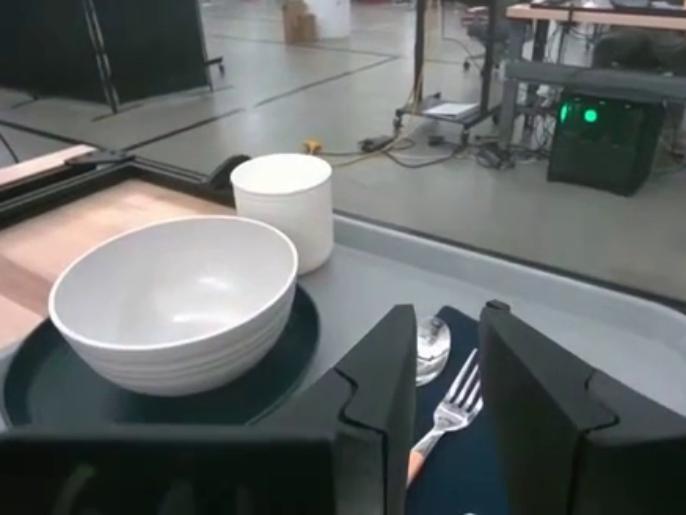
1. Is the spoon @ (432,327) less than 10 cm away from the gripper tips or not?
no
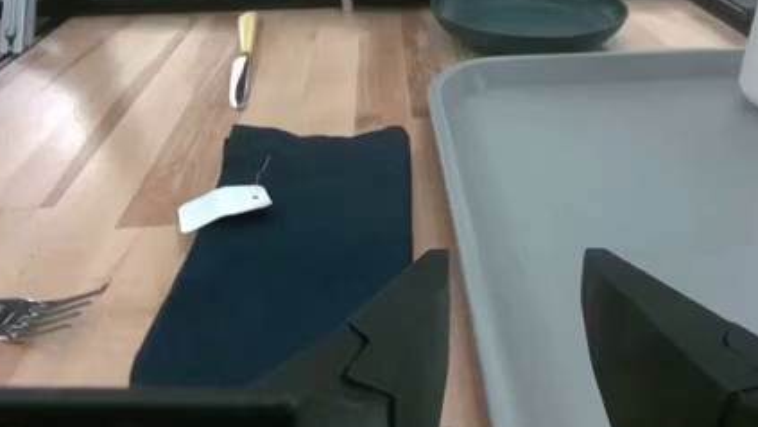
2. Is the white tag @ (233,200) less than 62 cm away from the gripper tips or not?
yes
